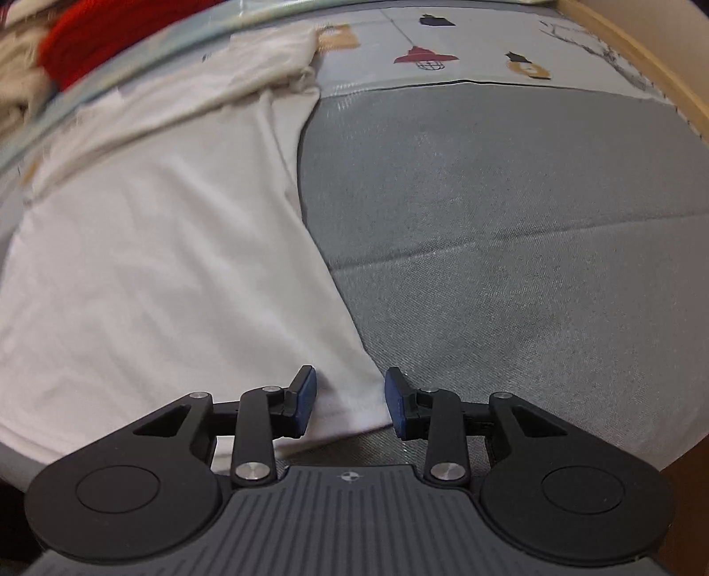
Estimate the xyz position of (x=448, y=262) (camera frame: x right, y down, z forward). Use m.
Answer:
(0.058, -0.021, 0.190)

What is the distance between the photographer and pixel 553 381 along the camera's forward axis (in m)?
0.15

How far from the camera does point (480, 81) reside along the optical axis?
280 mm

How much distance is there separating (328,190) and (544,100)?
26.0cm

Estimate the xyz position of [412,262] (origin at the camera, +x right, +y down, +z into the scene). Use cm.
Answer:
(3.6, -2.1, 19.3)

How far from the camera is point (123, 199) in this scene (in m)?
0.25

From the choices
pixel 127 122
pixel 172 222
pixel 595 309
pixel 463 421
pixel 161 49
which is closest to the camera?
pixel 463 421

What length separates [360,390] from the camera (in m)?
0.16

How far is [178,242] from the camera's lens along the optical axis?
0.22 metres

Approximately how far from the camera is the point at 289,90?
0.30 meters

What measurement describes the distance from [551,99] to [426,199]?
0.750ft

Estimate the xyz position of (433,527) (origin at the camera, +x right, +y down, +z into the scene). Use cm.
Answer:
(1.3, 3.7, 4.3)

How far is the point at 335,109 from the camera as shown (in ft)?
0.89

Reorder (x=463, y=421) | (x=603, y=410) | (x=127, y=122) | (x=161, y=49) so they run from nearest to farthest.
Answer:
1. (x=463, y=421)
2. (x=603, y=410)
3. (x=127, y=122)
4. (x=161, y=49)

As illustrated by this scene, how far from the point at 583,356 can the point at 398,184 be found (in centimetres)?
16.5

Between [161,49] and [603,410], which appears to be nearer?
[603,410]

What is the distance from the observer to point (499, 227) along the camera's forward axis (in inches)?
7.78

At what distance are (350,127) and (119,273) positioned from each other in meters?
0.22

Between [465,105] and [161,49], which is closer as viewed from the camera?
[465,105]

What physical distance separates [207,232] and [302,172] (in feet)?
0.27

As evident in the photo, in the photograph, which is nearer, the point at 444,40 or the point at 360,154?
the point at 360,154

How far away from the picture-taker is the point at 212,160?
25.9 cm

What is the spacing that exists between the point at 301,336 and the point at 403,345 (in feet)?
0.18
